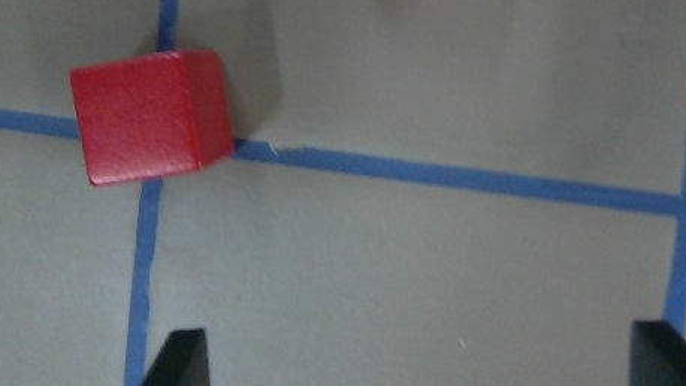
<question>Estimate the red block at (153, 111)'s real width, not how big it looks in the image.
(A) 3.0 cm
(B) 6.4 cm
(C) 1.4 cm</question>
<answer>(B)</answer>
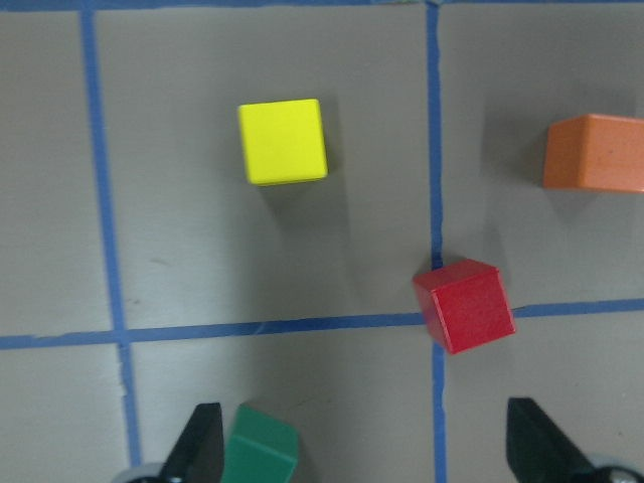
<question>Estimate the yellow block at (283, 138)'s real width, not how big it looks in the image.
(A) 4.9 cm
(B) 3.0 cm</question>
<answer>(A)</answer>
